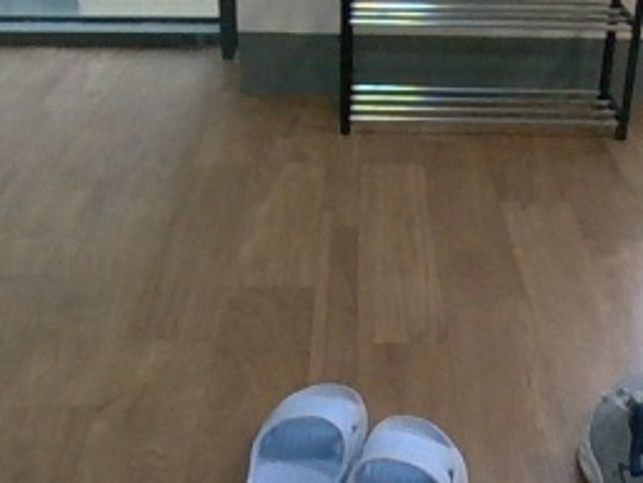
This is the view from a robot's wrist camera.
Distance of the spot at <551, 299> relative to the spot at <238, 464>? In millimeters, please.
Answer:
~480 mm
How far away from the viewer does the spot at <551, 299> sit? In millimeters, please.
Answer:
Estimated at 1209 mm.
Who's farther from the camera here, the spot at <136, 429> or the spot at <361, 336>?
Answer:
I'd go with the spot at <361, 336>.
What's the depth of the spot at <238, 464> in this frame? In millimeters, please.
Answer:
I'd estimate 921 mm.
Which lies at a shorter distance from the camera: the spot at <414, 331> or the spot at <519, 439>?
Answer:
The nearer one is the spot at <519, 439>.
